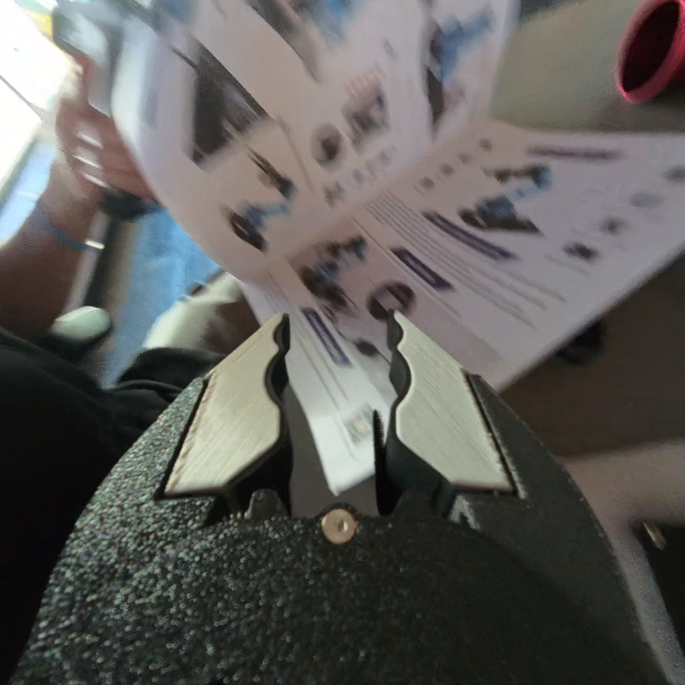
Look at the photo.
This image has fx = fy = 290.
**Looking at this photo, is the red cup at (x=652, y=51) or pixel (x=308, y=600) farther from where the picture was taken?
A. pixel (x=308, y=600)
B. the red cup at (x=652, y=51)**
B

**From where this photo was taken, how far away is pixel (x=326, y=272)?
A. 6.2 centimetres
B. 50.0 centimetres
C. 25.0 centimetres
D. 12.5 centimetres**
C

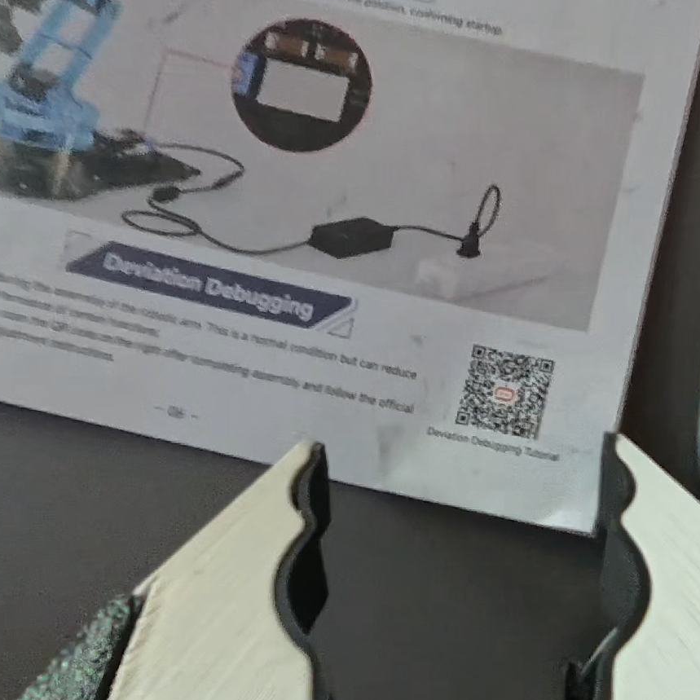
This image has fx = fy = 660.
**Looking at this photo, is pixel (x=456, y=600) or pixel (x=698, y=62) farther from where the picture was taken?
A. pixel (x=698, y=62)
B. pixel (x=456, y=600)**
A

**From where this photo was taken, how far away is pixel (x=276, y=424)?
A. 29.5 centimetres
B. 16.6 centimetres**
B

